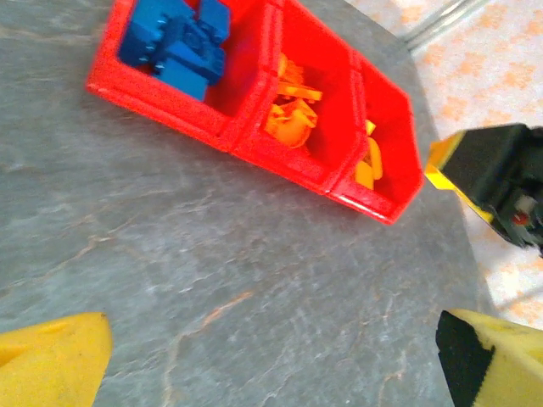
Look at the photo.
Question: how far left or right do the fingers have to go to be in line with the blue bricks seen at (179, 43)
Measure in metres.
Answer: left by 0.076 metres

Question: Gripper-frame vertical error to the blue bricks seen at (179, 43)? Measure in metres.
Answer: up by 0.072 metres

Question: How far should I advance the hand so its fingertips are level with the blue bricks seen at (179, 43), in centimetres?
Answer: approximately 22.9 centimetres

